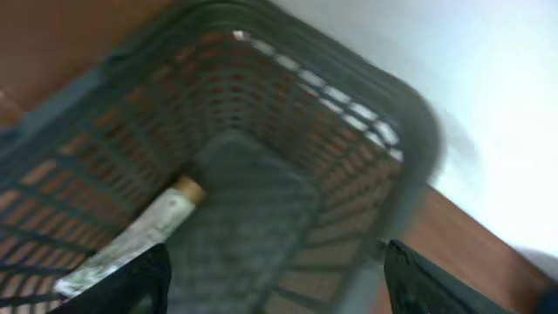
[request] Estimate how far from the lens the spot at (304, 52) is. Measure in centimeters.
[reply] 30.2 cm
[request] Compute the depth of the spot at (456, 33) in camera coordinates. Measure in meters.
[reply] 0.350 m
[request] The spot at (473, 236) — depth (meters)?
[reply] 0.538 m
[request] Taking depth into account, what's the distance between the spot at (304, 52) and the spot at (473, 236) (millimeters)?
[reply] 495 mm
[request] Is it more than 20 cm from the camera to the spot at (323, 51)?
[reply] Yep
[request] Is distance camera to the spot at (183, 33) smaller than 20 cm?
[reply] Nope
